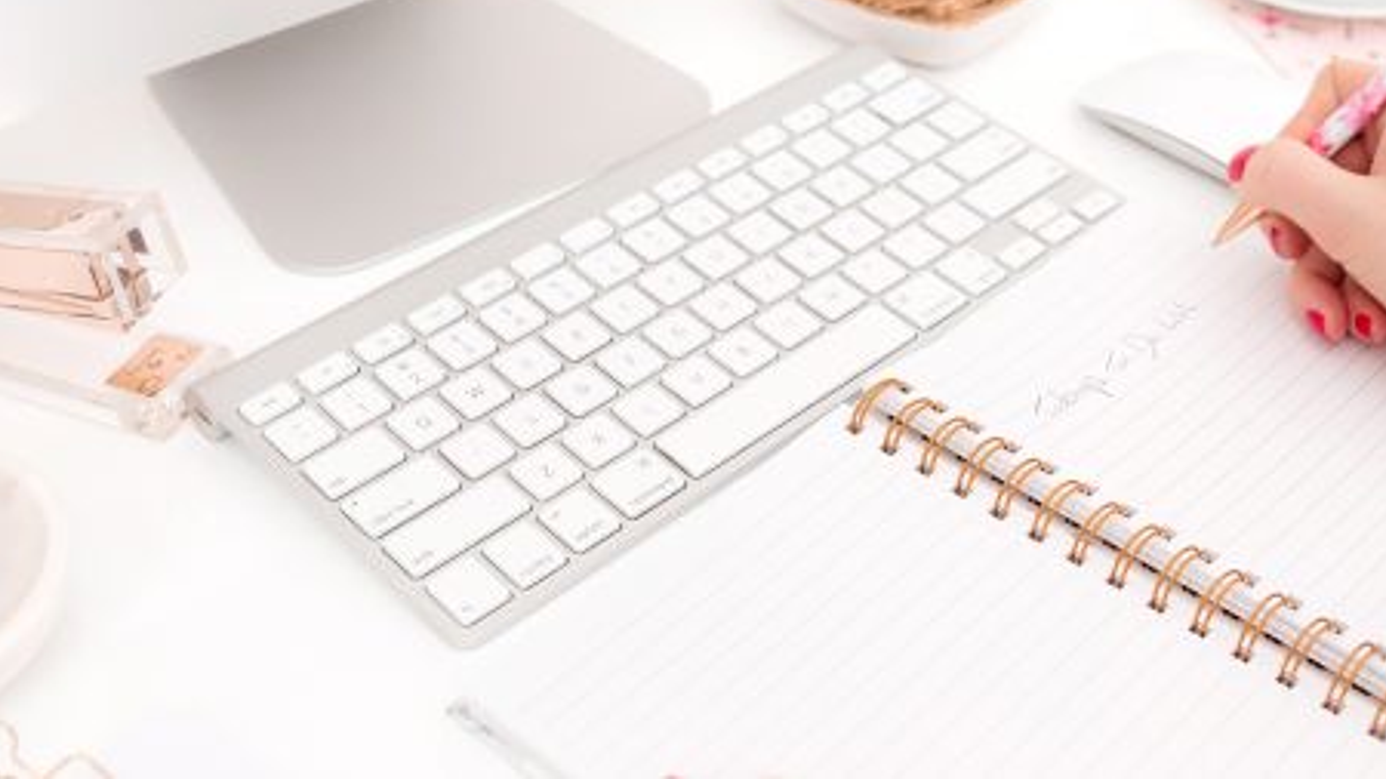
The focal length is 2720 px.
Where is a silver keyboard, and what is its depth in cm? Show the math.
Position in the image: (639, 337)
Endpoints: (306, 503), (1027, 143)
Apparent size = sqrt((1027 - 306)**2 + (503 - 143)**2) = 806 px
Actual size ~ 25.5 cm
Depth = focal length * actual size / apparent size = 2720 * 25.5 / 806 = 86.1 cm
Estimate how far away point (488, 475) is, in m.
0.817
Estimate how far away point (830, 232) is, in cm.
89.8
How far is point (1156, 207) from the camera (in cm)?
91.6
